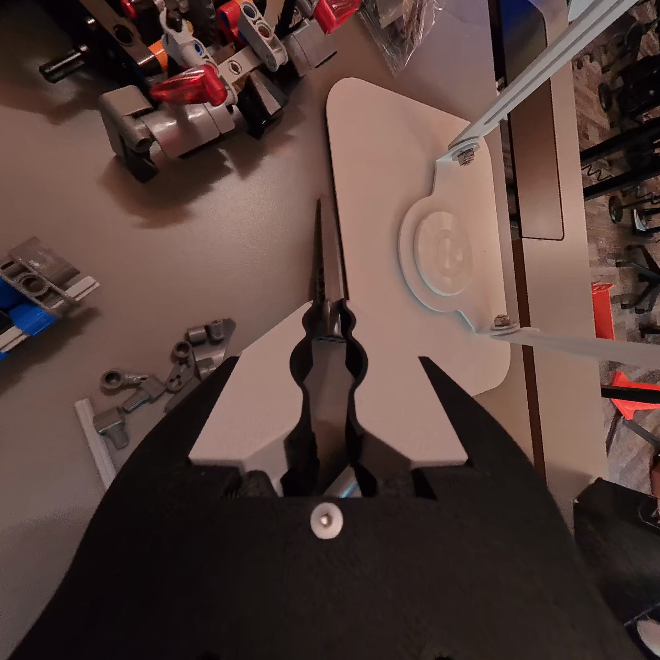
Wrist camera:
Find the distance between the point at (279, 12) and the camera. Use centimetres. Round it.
The point at (279, 12) is at a depth of 16 centimetres.
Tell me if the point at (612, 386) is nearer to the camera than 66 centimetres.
no
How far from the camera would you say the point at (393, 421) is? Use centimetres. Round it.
The point at (393, 421) is at a depth of 7 centimetres.
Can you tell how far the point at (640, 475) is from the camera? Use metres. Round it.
The camera sees the point at (640, 475) at a depth of 2.52 metres.
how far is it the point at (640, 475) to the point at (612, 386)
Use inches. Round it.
Straight-line distance, the point at (640, 475) to the point at (612, 386): 80 inches.
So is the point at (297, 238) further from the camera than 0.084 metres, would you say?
yes
